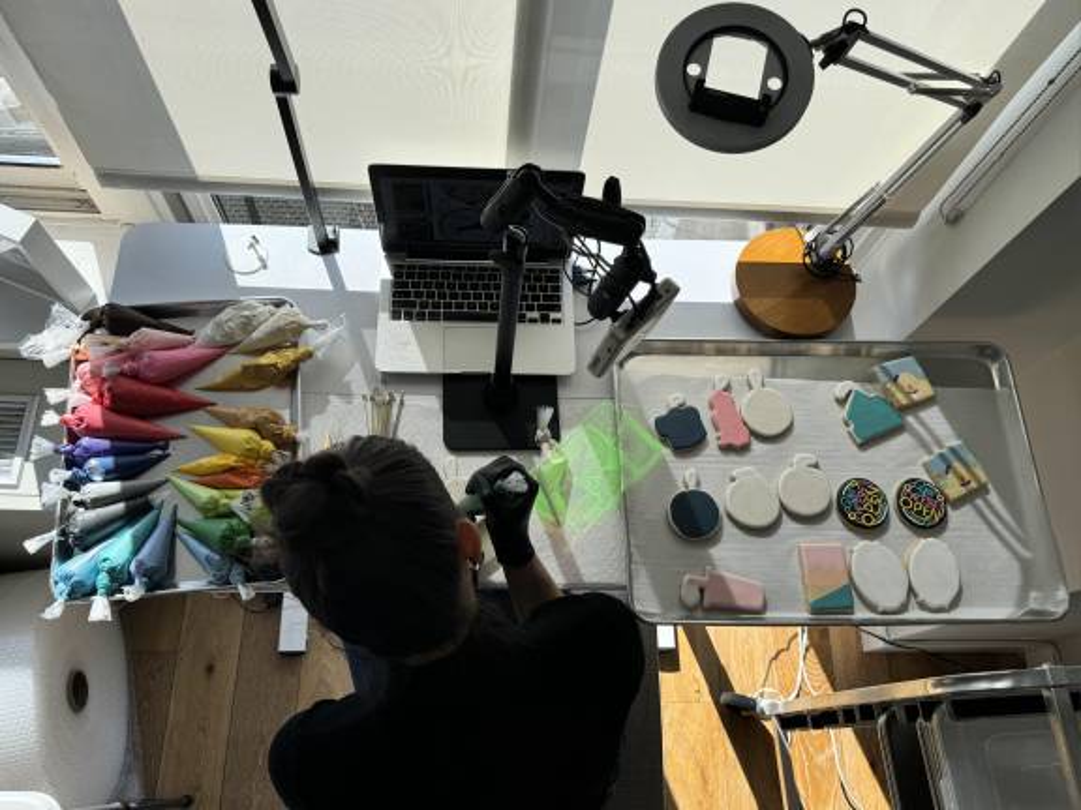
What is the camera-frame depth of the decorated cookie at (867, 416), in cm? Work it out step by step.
Edges: (854, 386), (880, 440)
Real size parallel to the image plane ≈ 9.2 cm
Apparent size = sqrt((880 - 854)^2 + (440 - 386)^2) = 60 px
Focal length ≈ 830 px
Depth = focal length * real size / apparent size = 830 * 9.2 / 60 = 127.3 cm
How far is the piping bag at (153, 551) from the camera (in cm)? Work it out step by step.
Edges: (167, 502), (136, 600)
Real size parallel to the image plane ≈ 13.8 cm
Apparent size = sqrt((167 - 136)^2 + (600 - 502)^2) = 103 px
Depth = focal length * real size / apparent size = 830 * 13.8 / 103 = 111.2 cm
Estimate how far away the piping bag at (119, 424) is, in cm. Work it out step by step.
Edges: (58, 422), (182, 433)
Real size parallel to the image plane ≈ 17.5 cm
Apparent size = sqrt((182 - 58)^2 + (433 - 422)^2) = 124 px
Depth = focal length * real size / apparent size = 830 * 17.5 / 124 = 117.1 cm
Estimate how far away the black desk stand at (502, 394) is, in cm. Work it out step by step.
Edges: (508, 227), (507, 452)
Real size parallel to the image plane ≈ 34.7 cm
Apparent size = sqrt((508 - 507)^2 + (452 - 227)^2) = 225 px
Depth = focal length * real size / apparent size = 830 * 34.7 / 225 = 128.0 cm
